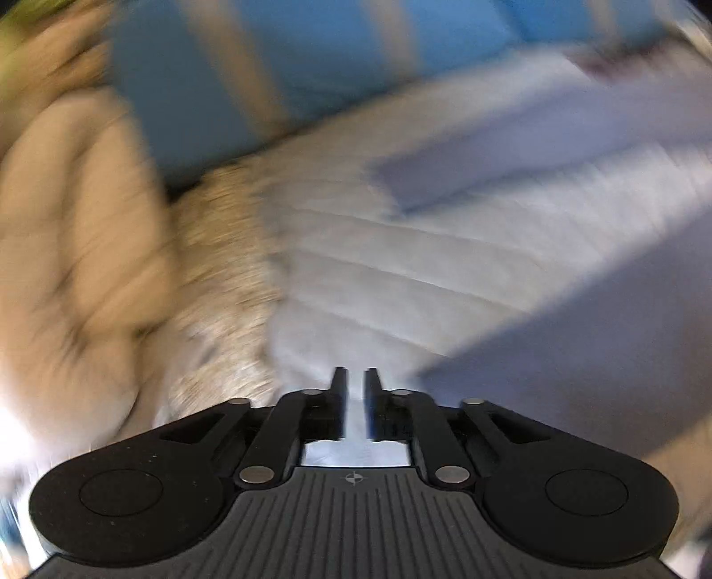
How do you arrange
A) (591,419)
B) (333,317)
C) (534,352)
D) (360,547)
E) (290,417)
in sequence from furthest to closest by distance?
(333,317) → (534,352) → (591,419) → (290,417) → (360,547)

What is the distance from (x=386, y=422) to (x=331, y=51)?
435 mm

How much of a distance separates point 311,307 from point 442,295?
10.9cm

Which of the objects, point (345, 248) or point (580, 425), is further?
point (345, 248)

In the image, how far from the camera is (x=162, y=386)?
268mm

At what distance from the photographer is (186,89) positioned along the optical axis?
327 mm

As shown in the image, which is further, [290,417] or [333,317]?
[333,317]

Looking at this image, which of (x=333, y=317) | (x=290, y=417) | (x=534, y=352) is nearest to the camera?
(x=290, y=417)

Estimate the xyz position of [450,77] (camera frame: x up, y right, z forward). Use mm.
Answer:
(326, 140, 392)

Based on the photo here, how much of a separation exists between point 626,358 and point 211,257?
1.307 feet

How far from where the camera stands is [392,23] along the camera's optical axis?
12.82 inches

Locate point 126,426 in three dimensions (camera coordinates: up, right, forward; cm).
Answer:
(-12.1, -22.0, 24.9)

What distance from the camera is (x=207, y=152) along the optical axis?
385 mm

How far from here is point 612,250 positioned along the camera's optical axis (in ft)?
0.664

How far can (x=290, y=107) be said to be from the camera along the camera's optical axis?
0.384m

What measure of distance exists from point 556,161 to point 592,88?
0.229m

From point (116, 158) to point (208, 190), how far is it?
149 millimetres

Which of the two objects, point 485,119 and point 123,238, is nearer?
point 123,238

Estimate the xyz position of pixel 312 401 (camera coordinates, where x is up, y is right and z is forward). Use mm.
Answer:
(-32, -14, 104)

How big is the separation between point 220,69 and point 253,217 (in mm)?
210

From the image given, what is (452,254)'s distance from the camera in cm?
26.1

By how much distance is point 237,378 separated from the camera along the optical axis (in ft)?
0.814

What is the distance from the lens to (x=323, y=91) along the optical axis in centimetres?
37.9
